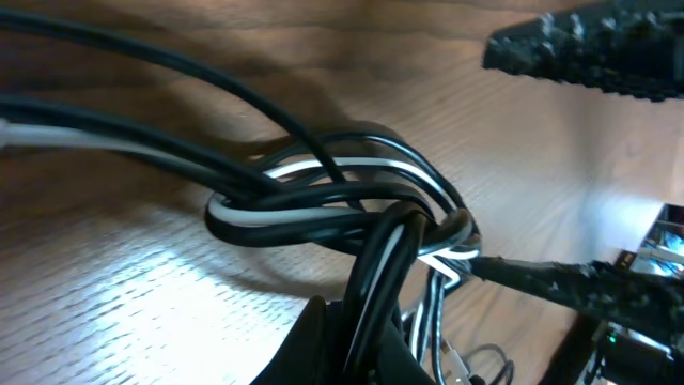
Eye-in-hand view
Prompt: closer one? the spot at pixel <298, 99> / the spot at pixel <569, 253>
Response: spot at pixel <298, 99>

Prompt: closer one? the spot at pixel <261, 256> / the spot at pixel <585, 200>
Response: spot at pixel <261, 256>

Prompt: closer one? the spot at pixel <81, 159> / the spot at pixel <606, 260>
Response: spot at pixel <81, 159>

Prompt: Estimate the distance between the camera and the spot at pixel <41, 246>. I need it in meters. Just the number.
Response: 0.091

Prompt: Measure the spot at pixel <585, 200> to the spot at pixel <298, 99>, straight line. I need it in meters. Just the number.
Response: 0.383

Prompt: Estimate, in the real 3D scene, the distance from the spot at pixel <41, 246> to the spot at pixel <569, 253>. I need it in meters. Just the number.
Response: 0.442

